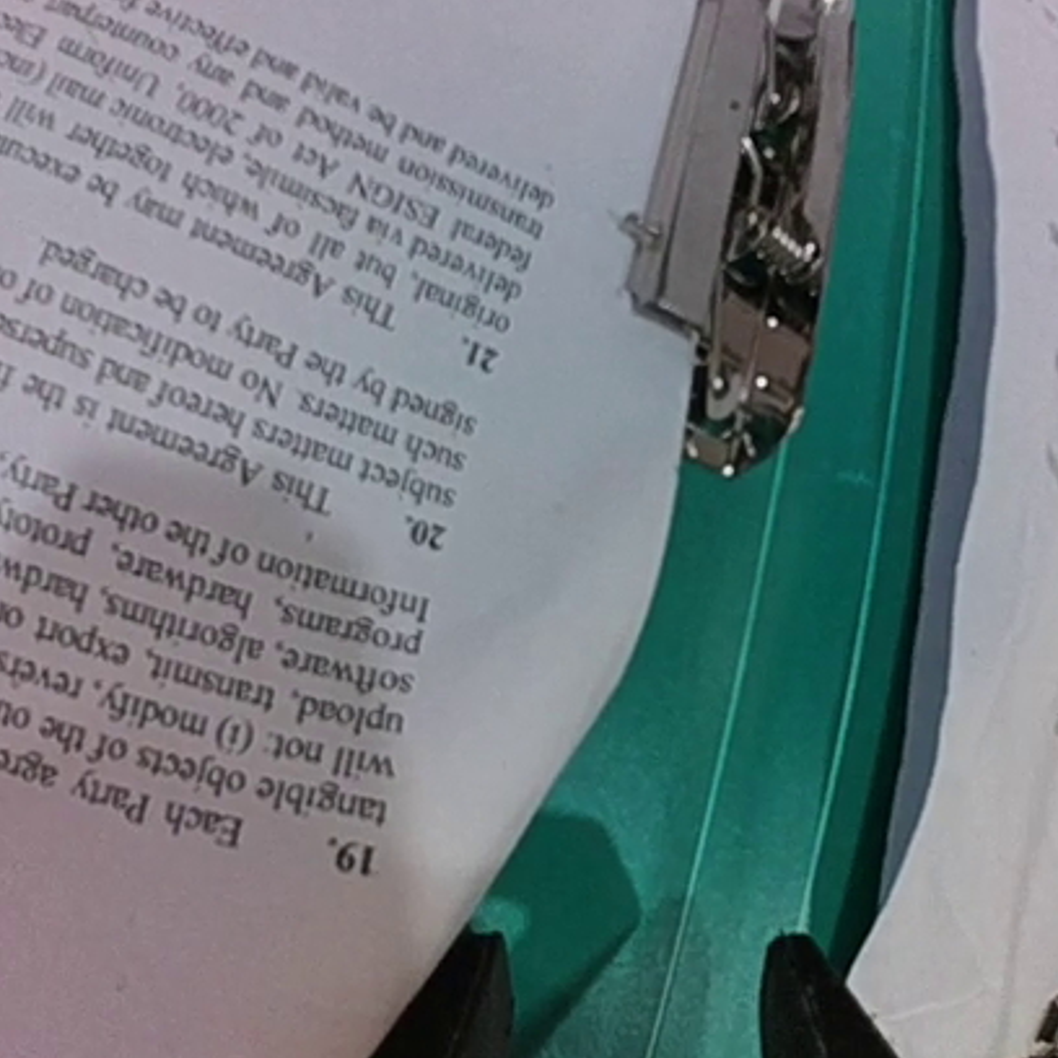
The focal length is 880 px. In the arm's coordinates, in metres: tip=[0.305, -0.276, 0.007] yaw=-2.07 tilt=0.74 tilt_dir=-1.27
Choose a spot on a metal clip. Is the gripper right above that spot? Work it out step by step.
Metal clip: at (732, 234)
Spot straight below the gripper: (594, 950)
Offset right in the image ~ 0.020 m
Offset up in the image ~ 0.093 m
Image right, in the arm's axes = (cos(yaw), sin(yaw)) = (cos(-2.07), sin(-2.07)) = (-0.479, -0.878)
Image up, in the arm's axes = (-sin(yaw), cos(yaw)) = (0.878, -0.479)
Move = offset right * image right + offset up * image up = 0.020 * (-0.479, -0.878) + 0.093 * (0.878, -0.479) = (0.072, -0.062) m
Target = tip + move = (0.305, -0.276) + (0.072, -0.062) = (0.377, -0.338) m
Distance to move = sqrt(0.072**2 + (-0.062)**2) = 0.095 m
Lined up (within 0.02 m)? 0.095 >= 0.02, so no
